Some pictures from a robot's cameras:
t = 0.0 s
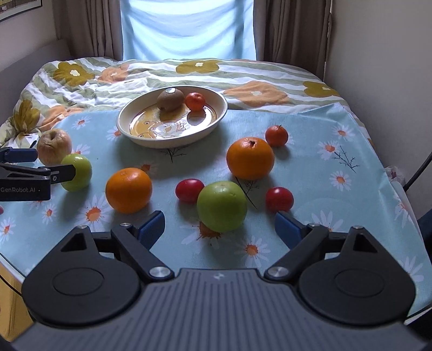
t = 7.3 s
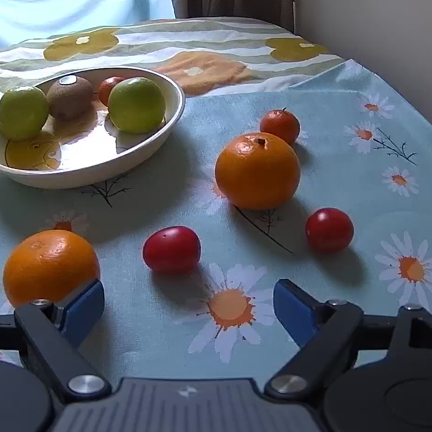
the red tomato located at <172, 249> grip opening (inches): 1.4
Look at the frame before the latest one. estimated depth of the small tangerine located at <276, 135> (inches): 11.8
